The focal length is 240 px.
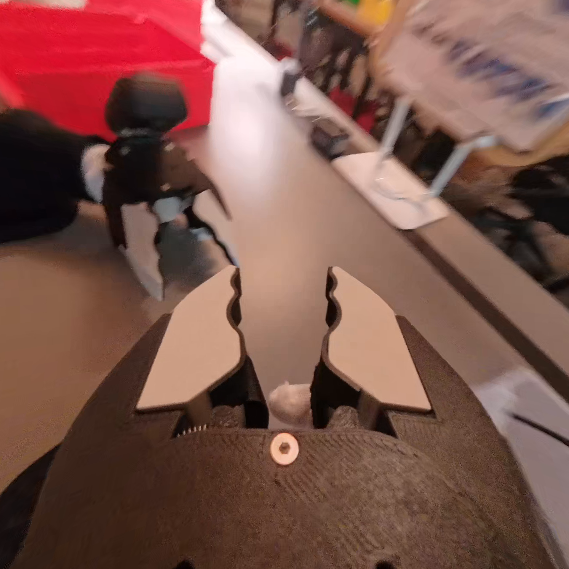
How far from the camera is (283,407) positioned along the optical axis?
23.4 centimetres

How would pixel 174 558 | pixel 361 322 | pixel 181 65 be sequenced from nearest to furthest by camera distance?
pixel 174 558 < pixel 361 322 < pixel 181 65

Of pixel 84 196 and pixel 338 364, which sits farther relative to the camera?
pixel 84 196

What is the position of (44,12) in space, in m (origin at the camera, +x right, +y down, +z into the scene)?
(-0.372, -0.422, 0.371)

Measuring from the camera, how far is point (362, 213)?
44.1 centimetres

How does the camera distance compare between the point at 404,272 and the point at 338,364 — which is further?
the point at 404,272

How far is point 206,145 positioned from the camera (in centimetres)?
44.5

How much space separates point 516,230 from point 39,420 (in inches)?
91.80

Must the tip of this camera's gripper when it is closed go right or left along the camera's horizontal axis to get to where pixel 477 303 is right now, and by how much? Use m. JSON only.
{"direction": "right", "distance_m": 0.310}

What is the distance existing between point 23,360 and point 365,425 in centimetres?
29.3

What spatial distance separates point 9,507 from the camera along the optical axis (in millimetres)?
157

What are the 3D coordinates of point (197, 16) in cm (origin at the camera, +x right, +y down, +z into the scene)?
(-24.0, -73.9, 65.8)

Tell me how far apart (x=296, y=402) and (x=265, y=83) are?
80.5 cm

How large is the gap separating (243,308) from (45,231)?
24.2 cm

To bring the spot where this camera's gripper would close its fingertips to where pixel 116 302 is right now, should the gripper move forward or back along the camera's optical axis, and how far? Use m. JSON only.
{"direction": "forward", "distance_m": 0.112}

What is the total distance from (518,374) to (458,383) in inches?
11.39

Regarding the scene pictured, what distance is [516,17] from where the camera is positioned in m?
0.290

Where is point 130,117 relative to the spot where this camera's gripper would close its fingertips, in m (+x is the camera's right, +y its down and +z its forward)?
(-0.104, -0.105, 0.017)

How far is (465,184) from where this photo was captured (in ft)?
7.223

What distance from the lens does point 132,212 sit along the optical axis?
218mm

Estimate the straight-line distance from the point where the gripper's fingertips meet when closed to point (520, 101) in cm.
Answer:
40.1

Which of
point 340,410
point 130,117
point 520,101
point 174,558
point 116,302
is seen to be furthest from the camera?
point 520,101

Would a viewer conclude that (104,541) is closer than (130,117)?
Yes

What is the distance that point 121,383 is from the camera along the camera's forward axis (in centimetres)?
6.7

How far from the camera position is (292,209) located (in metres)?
0.404

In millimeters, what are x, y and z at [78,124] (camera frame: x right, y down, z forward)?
(-286, -223, 332)

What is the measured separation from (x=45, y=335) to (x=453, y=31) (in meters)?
0.625
